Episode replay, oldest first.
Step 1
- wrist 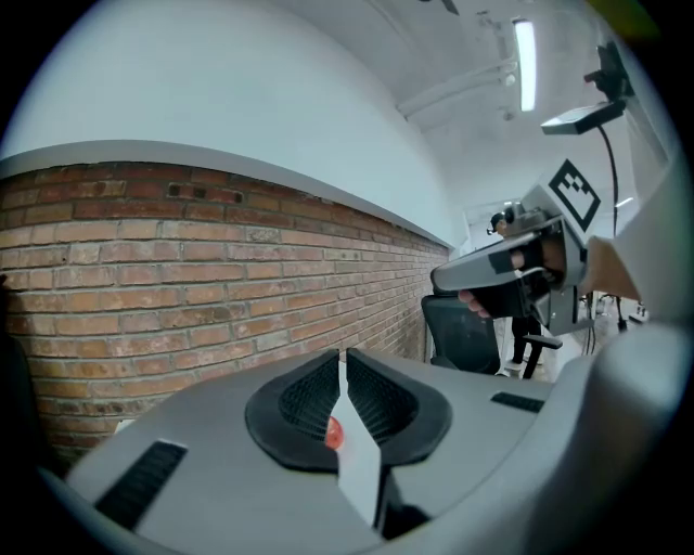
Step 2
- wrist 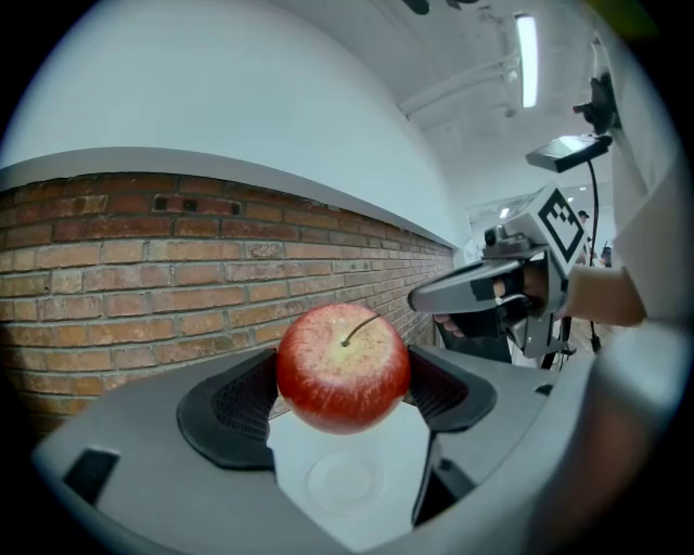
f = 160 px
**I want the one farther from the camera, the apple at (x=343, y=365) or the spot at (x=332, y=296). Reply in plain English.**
I think the spot at (x=332, y=296).

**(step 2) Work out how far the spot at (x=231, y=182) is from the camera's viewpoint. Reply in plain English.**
I'd estimate 0.35 m.

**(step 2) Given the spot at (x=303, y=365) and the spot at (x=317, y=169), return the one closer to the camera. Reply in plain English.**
The spot at (x=303, y=365) is closer.

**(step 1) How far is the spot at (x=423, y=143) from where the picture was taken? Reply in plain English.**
Its depth is about 1.66 m.

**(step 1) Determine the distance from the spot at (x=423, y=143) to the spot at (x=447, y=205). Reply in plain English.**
About 0.96 m.

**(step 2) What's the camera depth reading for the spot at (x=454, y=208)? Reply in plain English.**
Depth: 2.42 m.

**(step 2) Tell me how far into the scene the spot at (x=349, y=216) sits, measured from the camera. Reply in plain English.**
That's 0.68 m.

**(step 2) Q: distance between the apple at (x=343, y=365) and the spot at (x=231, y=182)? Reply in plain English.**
Approximately 0.51 m.

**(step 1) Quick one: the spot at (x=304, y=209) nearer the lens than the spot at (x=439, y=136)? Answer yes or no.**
Yes

